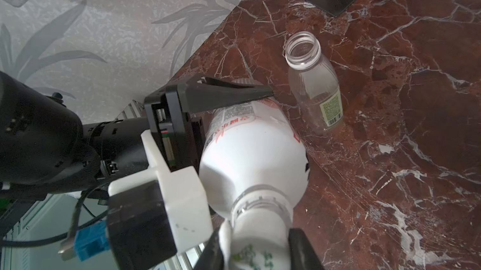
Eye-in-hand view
How far is it from the fingertips to the printed cap seen at (257, 262)? A rough figure will do. 16mm, roughly.
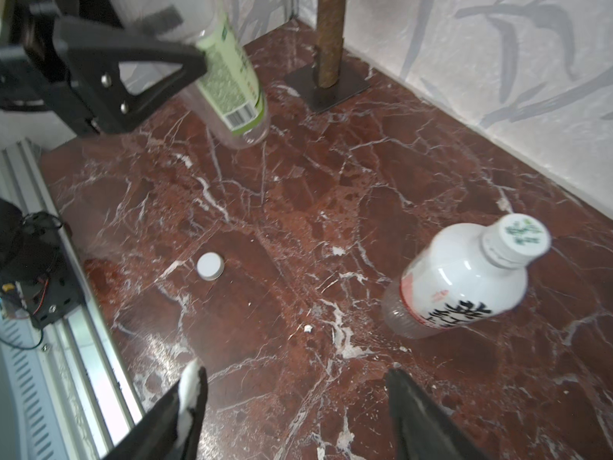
How far is it from the fingertips to the marble seen at (333, 179)? A rough figure will do. 411mm, roughly.
